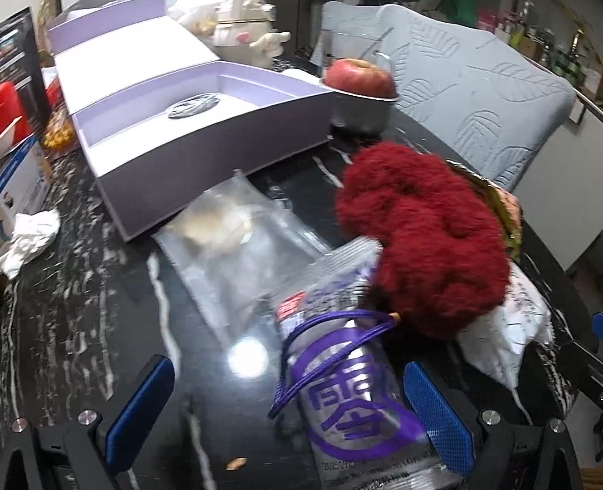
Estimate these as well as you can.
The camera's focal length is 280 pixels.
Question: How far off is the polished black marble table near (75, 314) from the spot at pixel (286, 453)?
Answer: About 156 millimetres.

